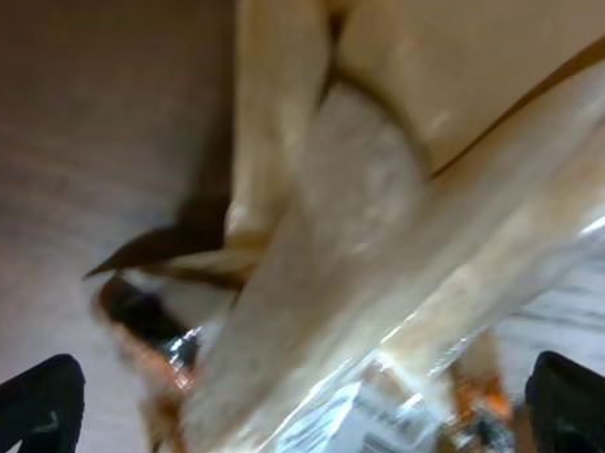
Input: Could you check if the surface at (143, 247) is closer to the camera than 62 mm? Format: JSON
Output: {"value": false}
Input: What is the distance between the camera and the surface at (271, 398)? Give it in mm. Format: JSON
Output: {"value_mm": 86}
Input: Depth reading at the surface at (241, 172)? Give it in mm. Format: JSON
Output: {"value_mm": 100}
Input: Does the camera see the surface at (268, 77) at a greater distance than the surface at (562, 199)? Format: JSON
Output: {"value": true}
